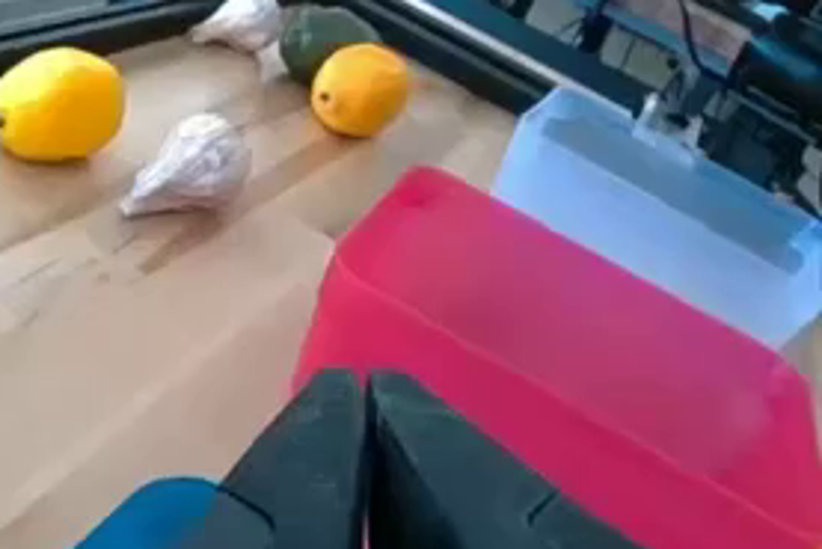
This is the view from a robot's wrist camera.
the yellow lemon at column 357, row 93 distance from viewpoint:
57.2 centimetres.
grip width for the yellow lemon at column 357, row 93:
6.1 centimetres.
